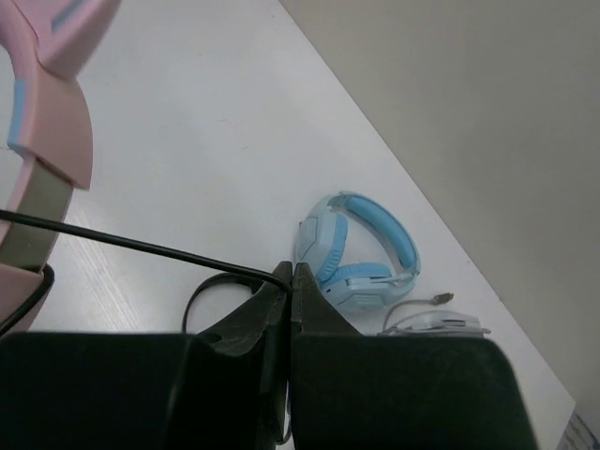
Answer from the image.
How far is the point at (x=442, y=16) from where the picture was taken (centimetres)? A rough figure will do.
Approximately 62 centimetres
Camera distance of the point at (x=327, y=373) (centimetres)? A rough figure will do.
Approximately 3 centimetres
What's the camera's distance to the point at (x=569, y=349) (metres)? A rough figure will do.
Approximately 0.68 metres
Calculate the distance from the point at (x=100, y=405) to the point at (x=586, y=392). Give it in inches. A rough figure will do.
Approximately 35 inches
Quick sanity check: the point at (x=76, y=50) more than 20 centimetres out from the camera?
No
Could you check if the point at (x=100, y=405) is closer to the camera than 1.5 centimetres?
No
